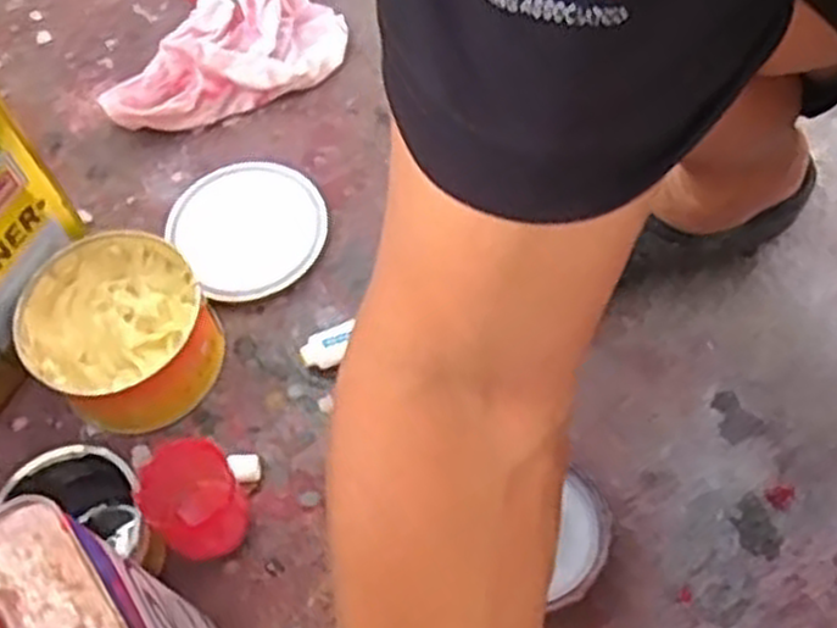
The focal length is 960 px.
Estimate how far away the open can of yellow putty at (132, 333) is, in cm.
67.2
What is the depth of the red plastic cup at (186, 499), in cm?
59.7
